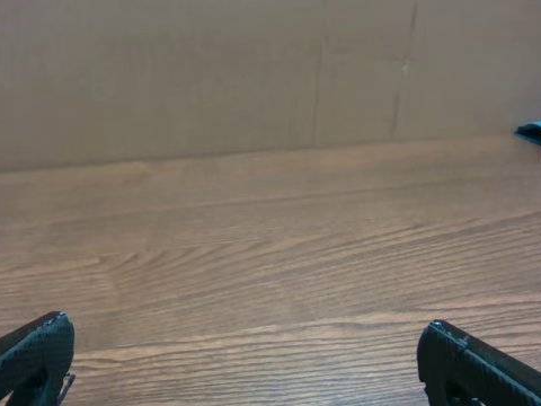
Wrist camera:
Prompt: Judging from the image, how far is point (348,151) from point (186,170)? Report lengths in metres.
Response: Approx. 0.274 metres.

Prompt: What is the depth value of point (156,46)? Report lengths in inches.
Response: Approx. 20.4 inches.

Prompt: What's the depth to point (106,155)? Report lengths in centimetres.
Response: Approx. 58.3 centimetres.

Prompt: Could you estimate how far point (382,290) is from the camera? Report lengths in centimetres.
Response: Approx. 34.4 centimetres.

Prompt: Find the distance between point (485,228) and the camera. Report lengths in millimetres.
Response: Approx. 434 millimetres.

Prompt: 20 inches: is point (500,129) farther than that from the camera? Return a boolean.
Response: True

